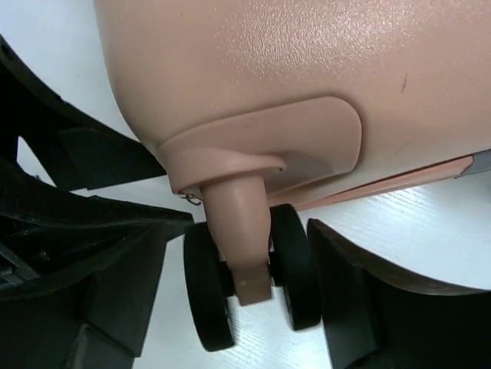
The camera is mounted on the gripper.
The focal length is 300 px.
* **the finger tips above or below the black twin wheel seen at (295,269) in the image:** above
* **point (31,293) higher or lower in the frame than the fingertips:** lower
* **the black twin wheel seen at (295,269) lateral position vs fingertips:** right by 2 centimetres
